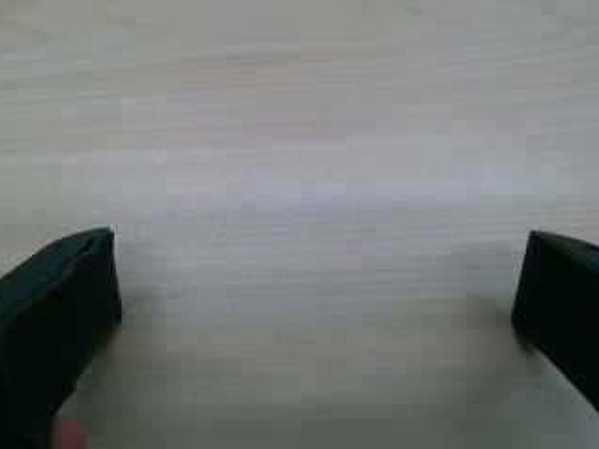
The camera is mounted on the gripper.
**From where this photo was taken, how far away is the spot at pixel (251, 386)?**
91 millimeters

**Quick one: depth of the spot at pixel (58, 143)?**
117 millimeters

**distance camera the spot at pixel (163, 408)**
88 millimeters

**what is distance of the spot at pixel (493, 360) to the camera**
95 millimeters

**The spot at pixel (98, 279) closer than the spot at pixel (131, 223)? (Y/N)**
Y

